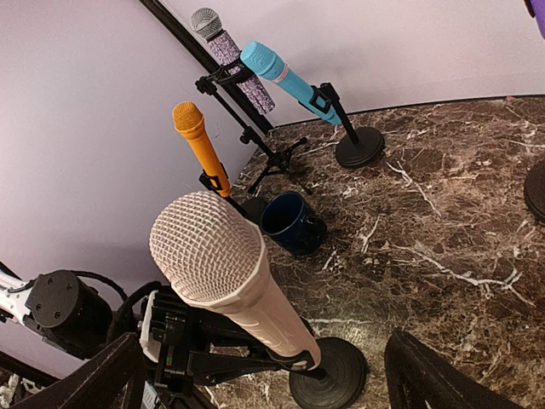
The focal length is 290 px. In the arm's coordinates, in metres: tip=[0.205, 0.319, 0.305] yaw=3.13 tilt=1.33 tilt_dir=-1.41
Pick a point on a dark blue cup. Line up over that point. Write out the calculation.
Dark blue cup: pixel (288, 229)
Where the gripper would land: (414, 403)
Error right in the picture ≈ -0.107 m
Error up in the picture ≈ 0.278 m
Picture right, in the arm's axes = (cos(yaw), sin(yaw)) = (cos(3.13), sin(3.13)) = (-1.000, 0.012)
Picture up, in the arm's axes = (-sin(yaw), cos(yaw)) = (-0.012, -1.000)
Move = error right × picture right + error up × picture up = -0.107 × (-1.000, 0.012) + 0.278 × (-0.012, -1.000) = (0.104, -0.279) m
Target = tip + move = (0.205, 0.319) + (0.104, -0.279) = (0.309, 0.040) m
Length of the move = √(0.104² + (-0.279)²) = 0.298 m
Already lined up (within 0.02 m)? 0.298 ≥ 0.02, so no
